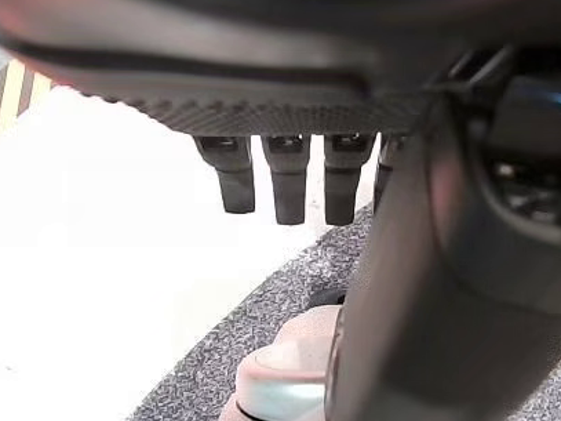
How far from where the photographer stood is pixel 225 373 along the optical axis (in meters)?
0.477

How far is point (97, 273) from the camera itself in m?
0.525

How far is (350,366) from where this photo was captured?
0.071m

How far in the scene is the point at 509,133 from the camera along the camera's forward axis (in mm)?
47

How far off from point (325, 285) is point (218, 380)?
0.167m

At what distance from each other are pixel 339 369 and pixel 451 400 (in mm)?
22

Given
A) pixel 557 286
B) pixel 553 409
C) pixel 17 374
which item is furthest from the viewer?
pixel 17 374

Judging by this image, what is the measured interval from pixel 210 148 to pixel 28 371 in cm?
51.9

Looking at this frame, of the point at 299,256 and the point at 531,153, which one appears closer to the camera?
the point at 531,153

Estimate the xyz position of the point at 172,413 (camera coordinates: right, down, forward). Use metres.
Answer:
(-0.124, 0.235, 0.477)

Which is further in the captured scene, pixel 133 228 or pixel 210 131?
pixel 133 228

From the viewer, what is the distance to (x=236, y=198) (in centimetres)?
16.5

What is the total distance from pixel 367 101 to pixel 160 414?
0.510 metres

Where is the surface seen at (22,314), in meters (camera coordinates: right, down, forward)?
(-0.318, 0.129, 0.527)

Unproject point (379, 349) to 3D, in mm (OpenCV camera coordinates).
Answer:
(15, 21, 61)

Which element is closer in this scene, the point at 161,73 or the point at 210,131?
the point at 161,73

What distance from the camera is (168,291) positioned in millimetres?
509

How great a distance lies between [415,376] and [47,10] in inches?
2.71

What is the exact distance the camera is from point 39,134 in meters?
0.574

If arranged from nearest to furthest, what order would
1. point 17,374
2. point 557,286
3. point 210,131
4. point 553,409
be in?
point 557,286 < point 210,131 < point 553,409 < point 17,374

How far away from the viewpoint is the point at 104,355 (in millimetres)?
504

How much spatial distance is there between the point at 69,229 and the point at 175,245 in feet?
0.459

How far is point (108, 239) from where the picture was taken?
53.3 cm
